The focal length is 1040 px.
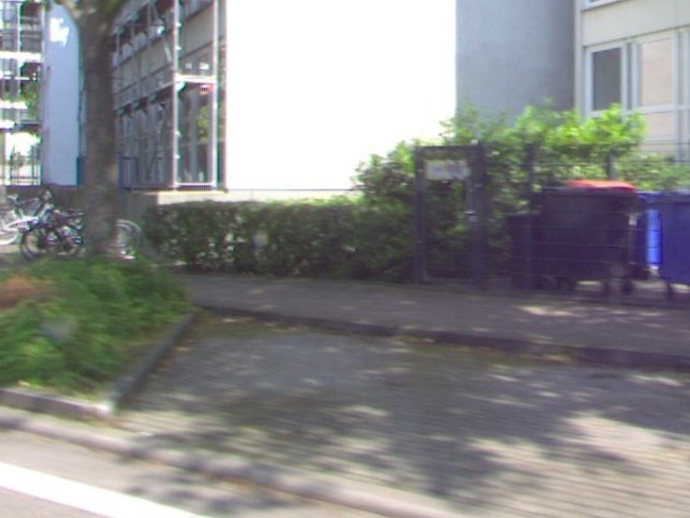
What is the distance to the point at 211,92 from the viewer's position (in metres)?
23.1

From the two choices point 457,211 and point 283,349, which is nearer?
point 283,349

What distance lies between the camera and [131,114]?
31.5 meters

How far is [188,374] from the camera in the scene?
30.2 feet

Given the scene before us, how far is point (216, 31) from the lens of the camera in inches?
842

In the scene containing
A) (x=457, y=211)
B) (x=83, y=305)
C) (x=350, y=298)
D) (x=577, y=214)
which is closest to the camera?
(x=83, y=305)

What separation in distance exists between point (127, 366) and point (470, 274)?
7.37 metres

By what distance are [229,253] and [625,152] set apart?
6564mm

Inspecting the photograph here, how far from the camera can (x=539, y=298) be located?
43.5ft

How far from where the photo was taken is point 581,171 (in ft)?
52.2

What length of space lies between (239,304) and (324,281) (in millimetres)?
2443

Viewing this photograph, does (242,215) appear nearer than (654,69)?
Yes

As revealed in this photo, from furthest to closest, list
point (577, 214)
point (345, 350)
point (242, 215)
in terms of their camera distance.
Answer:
1. point (242, 215)
2. point (577, 214)
3. point (345, 350)

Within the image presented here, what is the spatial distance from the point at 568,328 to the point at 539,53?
1341 centimetres

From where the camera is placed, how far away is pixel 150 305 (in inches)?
477

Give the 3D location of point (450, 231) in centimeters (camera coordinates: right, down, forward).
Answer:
(155, -38, 1532)

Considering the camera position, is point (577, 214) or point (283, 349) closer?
point (283, 349)

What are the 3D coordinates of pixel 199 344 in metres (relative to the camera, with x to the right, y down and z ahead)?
(-1.37, 0.80, 11.08)

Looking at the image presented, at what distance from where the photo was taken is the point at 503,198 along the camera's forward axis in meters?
15.5

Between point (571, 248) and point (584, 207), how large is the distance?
52 centimetres

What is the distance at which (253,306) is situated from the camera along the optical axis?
530 inches

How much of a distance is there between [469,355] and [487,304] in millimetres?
3006

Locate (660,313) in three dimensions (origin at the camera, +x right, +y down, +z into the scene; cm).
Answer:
(361, 64, 1168)
